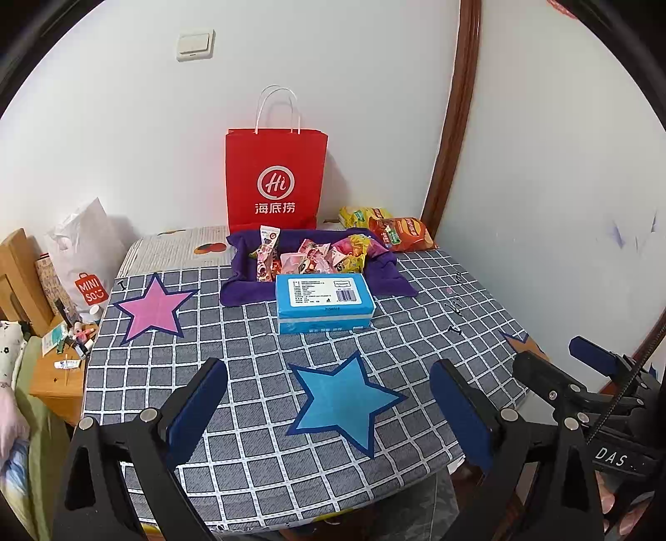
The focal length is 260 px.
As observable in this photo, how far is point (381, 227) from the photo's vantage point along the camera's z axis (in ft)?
2.139

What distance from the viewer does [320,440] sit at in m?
0.280

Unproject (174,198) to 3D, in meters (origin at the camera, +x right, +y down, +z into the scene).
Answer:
(-0.411, -0.243, 0.565)

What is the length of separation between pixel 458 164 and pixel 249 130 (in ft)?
2.218

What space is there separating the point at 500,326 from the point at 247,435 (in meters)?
0.550

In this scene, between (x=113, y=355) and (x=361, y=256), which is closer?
(x=113, y=355)

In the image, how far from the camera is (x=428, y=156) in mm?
750

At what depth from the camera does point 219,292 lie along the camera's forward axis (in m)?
0.460

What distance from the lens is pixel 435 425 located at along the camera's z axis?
0.310m

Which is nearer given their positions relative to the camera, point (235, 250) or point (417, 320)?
point (417, 320)

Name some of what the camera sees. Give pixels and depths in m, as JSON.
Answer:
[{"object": "red paper bag", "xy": [275, 179], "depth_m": 0.528}, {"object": "blue box", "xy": [322, 302], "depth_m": 0.398}, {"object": "purple cloth", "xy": [246, 287], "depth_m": 0.439}, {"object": "tabletop", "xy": [416, 333], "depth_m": 0.451}, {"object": "blue star", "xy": [341, 399], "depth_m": 0.331}]

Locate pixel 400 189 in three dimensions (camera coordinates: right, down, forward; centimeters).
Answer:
(24.5, -34.0, 80.7)

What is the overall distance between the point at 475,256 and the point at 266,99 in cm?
78.3

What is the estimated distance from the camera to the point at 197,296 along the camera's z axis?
443 millimetres

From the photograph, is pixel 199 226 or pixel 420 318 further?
pixel 199 226

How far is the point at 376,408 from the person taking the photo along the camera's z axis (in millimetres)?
323

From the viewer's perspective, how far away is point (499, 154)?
56.4cm

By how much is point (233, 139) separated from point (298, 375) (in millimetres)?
465
